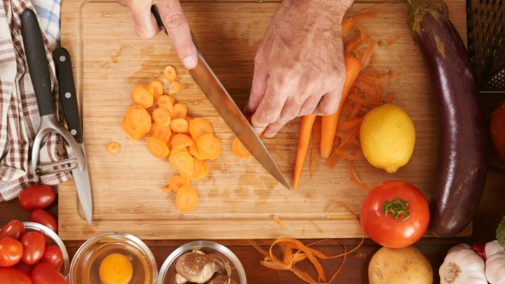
How far is the whole carrot @ (334,117) away from the kitchen knife @ (229,110)? Give it in centimetres.

Estimated: 12.1cm.

From the camera, how far is the whole carrot @ (334,117)? Give it in centimetres.

I'd say 77.6cm.

Measure the straight-line distance from point (434,263) to the eggplant @ (452,118). Give it in centimetres.

I get 16.9cm.

How far do you reckon point (244,226) is from point (232,210)? Give it in centimetres.

roughly 2.3cm

Range to the eggplant @ (452,118)? Give it in centimetres.

Maybe 74.8cm.

From the camera, how far is point (232,210)? Give it in centimetres.

78.6cm.

please estimate depth for the kitchen knife @ (229,110)
Give it in centimetres.

I'd estimate 75.7cm.

